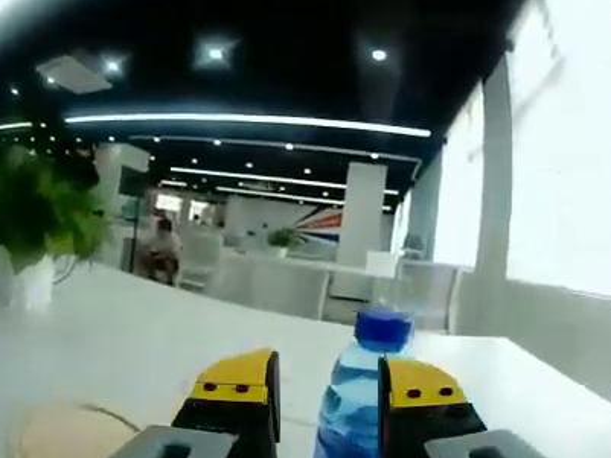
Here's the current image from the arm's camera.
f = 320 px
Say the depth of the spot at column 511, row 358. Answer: 66.6 centimetres.
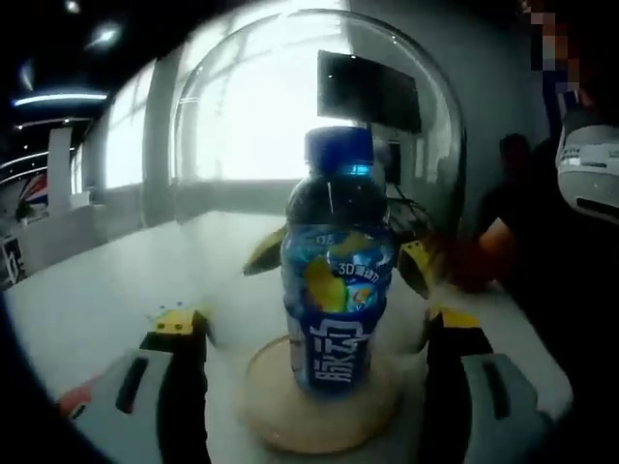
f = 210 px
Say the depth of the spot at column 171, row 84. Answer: 150.1 centimetres.
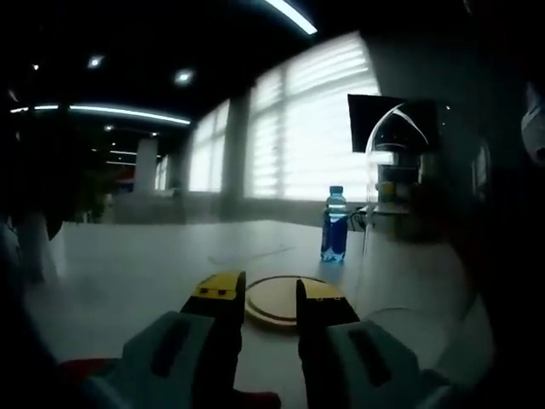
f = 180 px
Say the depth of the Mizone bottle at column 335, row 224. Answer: 46.7 centimetres.
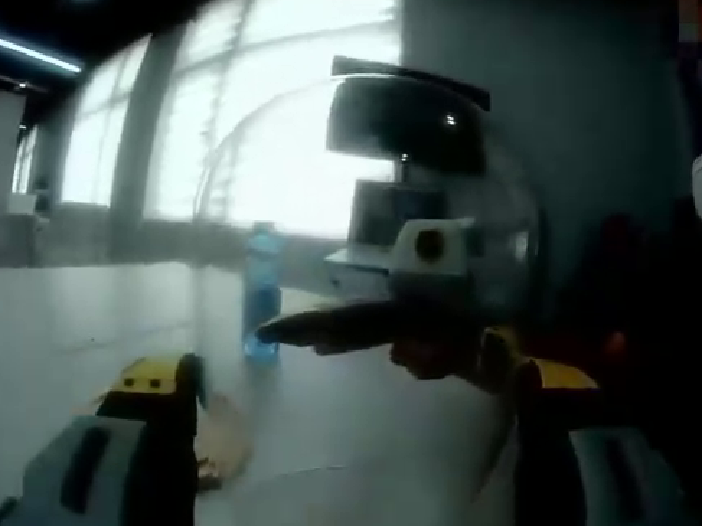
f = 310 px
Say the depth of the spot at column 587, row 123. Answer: 91.8 centimetres.
